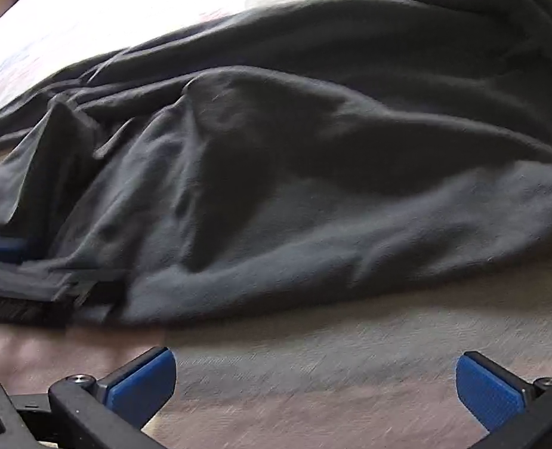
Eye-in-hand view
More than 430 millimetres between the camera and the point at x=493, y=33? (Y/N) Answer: N
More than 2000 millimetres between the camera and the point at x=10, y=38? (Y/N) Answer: N
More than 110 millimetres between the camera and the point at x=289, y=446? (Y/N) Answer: Y
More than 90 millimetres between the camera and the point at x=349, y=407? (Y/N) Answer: Y
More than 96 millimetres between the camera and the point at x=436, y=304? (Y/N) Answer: Y
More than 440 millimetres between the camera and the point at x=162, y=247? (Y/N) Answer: N
